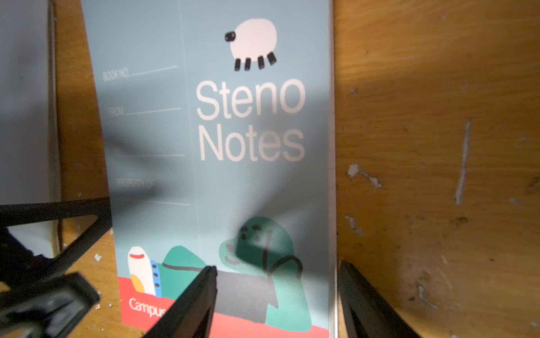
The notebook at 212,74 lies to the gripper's left.
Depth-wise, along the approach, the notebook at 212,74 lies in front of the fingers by 47 mm.
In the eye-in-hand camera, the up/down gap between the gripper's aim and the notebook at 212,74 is 84 mm up.
